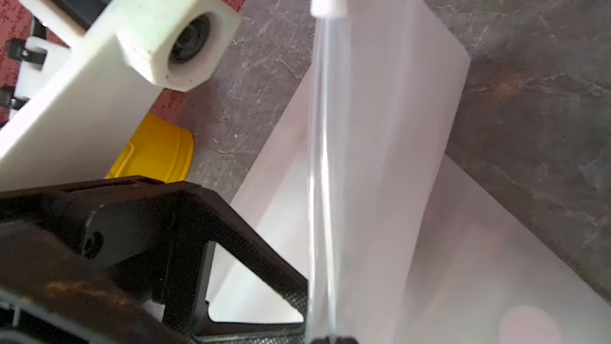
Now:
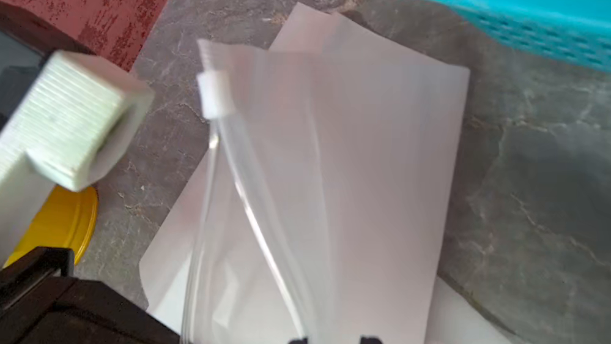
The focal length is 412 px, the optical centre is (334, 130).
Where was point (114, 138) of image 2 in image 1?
moved
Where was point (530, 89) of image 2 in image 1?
out of view
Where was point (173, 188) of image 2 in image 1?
[265, 138]
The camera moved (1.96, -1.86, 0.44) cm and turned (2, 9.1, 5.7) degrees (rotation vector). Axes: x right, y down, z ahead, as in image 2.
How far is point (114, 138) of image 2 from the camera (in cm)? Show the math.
Same point in image 1: it moved, so can't triangulate
Estimated depth ~ 11.6 cm
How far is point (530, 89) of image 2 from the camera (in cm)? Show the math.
Same point in image 1: out of view, so can't triangulate
Estimated depth ~ 21.1 cm
